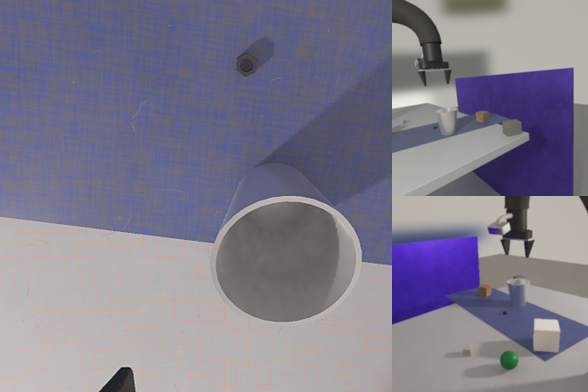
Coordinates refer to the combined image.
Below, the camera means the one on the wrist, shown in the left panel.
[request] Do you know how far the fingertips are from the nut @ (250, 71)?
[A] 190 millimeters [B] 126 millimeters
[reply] A
